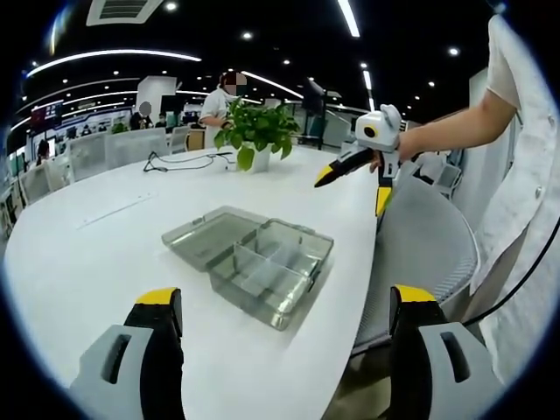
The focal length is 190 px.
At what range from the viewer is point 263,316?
18.5 cm

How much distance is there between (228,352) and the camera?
0.142 meters

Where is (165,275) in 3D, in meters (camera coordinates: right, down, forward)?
(-0.172, 0.096, 0.216)

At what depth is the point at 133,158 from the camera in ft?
2.657

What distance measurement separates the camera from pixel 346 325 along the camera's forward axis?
7.34 inches

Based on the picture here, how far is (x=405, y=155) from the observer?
29.1 cm

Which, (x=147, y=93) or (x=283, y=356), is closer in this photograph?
(x=283, y=356)

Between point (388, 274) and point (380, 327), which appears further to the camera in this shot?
point (388, 274)

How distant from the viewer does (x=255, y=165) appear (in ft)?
2.376

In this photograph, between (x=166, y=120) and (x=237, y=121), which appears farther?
(x=166, y=120)

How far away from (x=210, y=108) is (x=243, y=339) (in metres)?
1.525

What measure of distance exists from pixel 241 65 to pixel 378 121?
16.871ft

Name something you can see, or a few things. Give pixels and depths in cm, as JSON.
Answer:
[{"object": "box", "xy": [255, 258], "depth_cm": 22.2}]

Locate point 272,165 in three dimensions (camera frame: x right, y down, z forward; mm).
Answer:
(-56, -216, 897)

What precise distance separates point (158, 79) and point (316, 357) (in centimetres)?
613.6

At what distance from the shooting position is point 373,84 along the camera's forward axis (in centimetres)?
359.0

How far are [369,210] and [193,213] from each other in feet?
1.625

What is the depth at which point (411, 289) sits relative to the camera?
8.4cm
